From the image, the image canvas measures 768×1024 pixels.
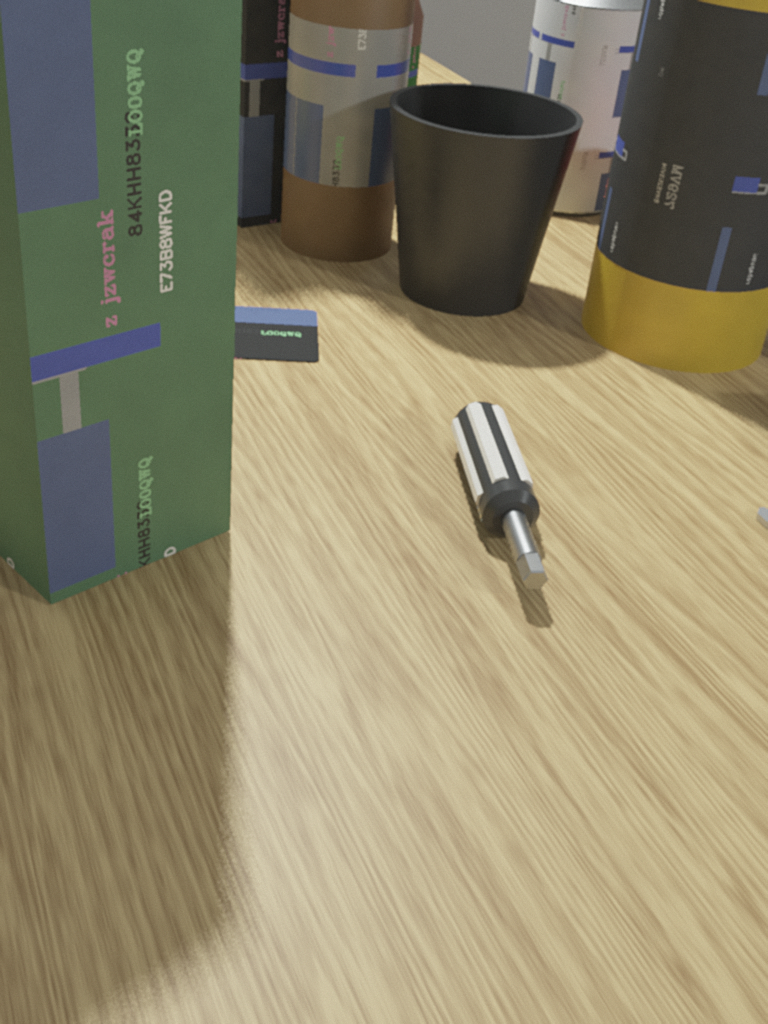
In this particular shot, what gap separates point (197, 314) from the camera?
34.8cm

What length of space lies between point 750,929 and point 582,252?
0.447 m

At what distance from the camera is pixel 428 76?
3.152ft

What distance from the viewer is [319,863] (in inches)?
11.40

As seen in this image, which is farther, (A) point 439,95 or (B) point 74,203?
(A) point 439,95

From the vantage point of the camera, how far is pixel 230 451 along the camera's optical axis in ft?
1.262

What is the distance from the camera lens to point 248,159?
0.621 meters

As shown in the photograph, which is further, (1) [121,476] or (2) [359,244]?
(2) [359,244]

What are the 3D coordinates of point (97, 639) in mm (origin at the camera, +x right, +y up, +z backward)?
(-85, -38, -351)

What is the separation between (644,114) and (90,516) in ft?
0.982

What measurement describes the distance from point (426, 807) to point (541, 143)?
323mm

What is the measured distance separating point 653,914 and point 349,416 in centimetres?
24.9

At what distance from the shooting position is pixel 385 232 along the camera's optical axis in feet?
2.031

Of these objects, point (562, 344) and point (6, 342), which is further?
point (562, 344)

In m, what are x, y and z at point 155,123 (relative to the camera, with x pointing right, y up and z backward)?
(-0.060, 0.102, -0.308)

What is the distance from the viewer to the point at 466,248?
0.546 meters

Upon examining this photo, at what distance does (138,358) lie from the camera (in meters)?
0.340
